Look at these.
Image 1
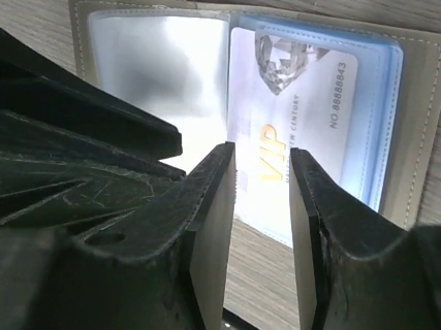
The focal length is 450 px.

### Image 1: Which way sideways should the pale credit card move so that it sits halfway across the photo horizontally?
Left

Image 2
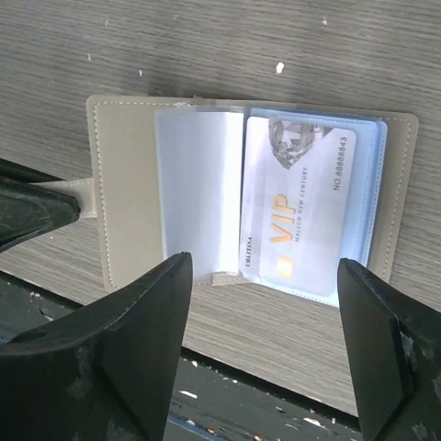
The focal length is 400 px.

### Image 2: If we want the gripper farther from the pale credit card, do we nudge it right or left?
Left

